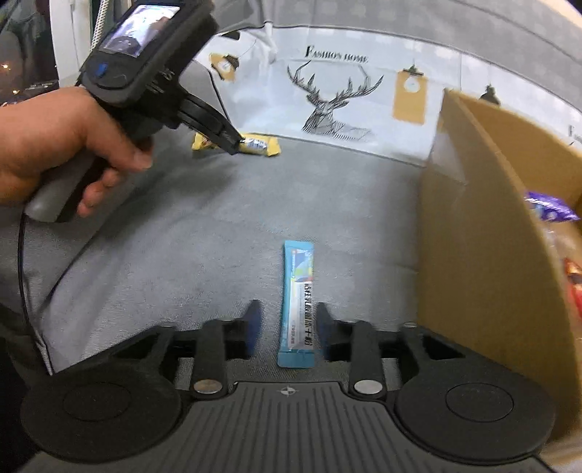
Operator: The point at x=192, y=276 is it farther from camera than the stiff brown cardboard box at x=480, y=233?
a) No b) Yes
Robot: b
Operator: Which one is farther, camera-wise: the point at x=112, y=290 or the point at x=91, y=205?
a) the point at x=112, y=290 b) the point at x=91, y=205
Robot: a
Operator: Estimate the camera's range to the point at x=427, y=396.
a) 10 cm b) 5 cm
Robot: b
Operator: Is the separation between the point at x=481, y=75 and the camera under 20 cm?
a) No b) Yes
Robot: a
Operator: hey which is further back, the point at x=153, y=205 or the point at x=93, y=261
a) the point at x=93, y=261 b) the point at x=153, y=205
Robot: b
